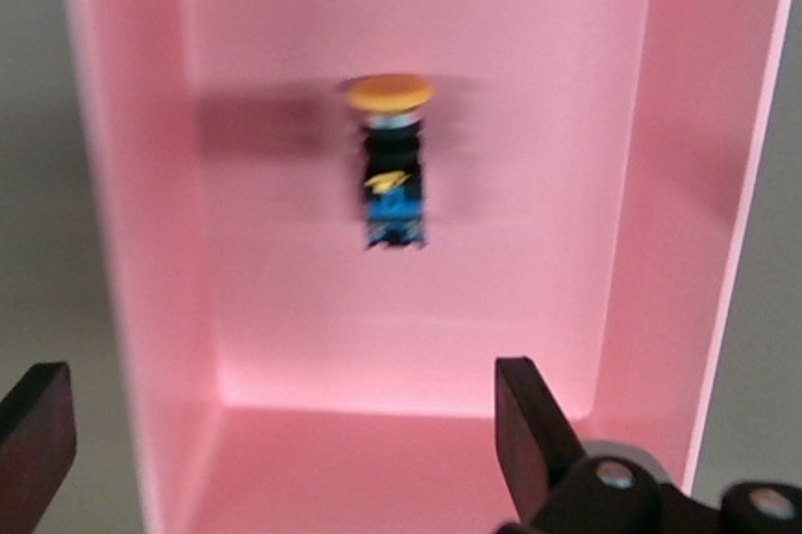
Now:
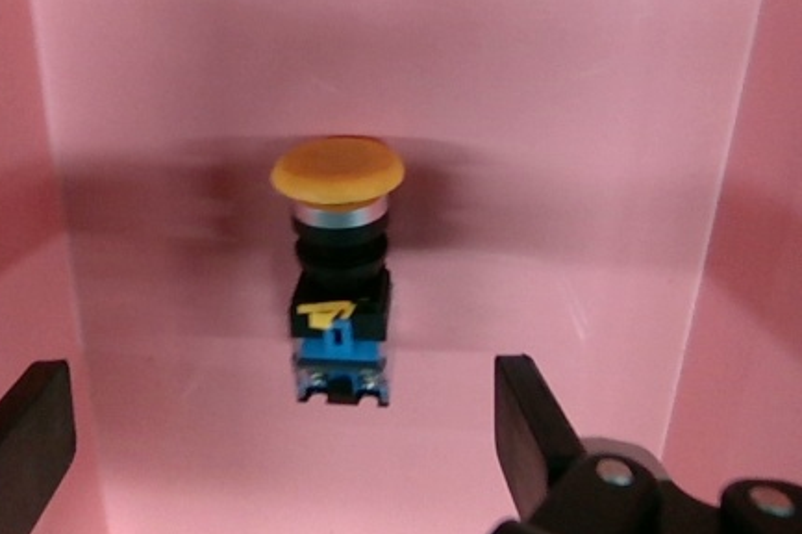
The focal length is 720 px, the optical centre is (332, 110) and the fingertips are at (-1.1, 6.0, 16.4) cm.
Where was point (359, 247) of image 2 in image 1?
[404, 140]
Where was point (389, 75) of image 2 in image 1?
[418, 33]
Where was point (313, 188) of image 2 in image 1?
[376, 102]
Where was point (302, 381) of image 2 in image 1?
[368, 234]
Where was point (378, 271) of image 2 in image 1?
[416, 161]
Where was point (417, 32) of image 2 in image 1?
[435, 5]
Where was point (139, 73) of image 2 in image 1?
[254, 34]
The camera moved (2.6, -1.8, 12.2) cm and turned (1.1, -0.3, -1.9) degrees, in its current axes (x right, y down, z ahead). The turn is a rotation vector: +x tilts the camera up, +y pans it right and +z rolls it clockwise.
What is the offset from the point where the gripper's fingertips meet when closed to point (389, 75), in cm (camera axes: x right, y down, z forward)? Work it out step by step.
In image 1: (418, 33)
Lens distortion: small
With the camera's turn undone = (418, 33) rotated by (-1.1, 0.3, 1.9) degrees = (424, 50)
Parallax in x = 424 − 389 = 35 px
Pixels from centre = 424 − 332 = 92 px
Depth = (focal length × move right − pixels from centre × move ahead) / parallax = (720 × 2.6 − 92 × 12.2) / 35 = (1872 − 1122.4) / 35 = 749.6 / 35 = 21.4 cm
Right of the camera = (x − centre x) × depth / focal length = (389 − 332) × 21.4 / 720 = 1.7 cm
Down from the camera = (y − centre y) × depth / focal length = (75 − 110) × 21.4 / 720 = -1.0 cm
Offset = (right, down, depth) − fingertips = (1.7, -1.0, 21.4) − (-1.1, 6.0, 16.4) = (2.8, -7.0, 5.0) cm
If I closed now, would that point be between the fingertips? no
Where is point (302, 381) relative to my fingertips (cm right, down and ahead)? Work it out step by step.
In image 1: (368, 234)
Lens distortion: small
With the camera's turn undone = (368, 234) rotated by (-1.1, 0.3, 1.9) degrees = (368, 250)
Parallax in y = 250 − 381 = -131 px
Pixels from centre = 250 − 110 = 140 px
Depth = (focal length × move down − pixels from centre × move ahead) / parallax = (720 × (-1.8) − 140 × 12.2) / (-131) = (-1296 − 1708) / (-131) = -3004 / (-131) = 22.9 cm
Right of the camera = (x − centre x) × depth / focal length = (302 − 332) × 22.9 / 720 = -1.0 cm
Down from the camera = (y − centre y) × depth / focal length = (381 − 110) × 22.9 / 720 = 8.6 cm
Offset = (right, down, depth) − fingertips = (-1.0, 8.6, 22.9) − (-1.1, 6.0, 16.4) = (0.1, 2.6, 6.5) cm
If I closed now, would that point be between the fingertips? no
